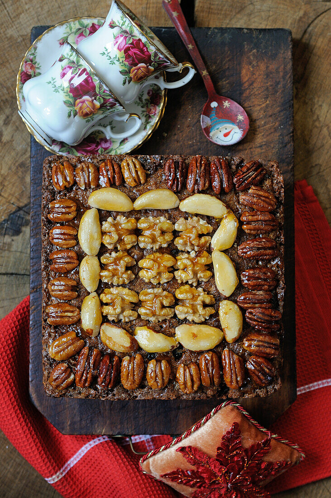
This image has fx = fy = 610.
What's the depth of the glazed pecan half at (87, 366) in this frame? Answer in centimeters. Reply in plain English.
The camera is 47.7 cm from the glazed pecan half at (87, 366).
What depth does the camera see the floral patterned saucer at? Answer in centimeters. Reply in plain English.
It's roughly 53.9 cm from the lens.
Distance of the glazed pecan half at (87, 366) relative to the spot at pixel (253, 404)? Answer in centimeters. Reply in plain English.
Just about 16.2 cm.
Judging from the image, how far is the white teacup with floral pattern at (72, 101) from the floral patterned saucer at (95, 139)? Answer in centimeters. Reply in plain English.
~5.4 cm
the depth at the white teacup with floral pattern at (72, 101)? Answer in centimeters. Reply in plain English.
Somewhere near 49.1 cm.
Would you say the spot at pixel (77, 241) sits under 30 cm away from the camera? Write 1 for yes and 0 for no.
0
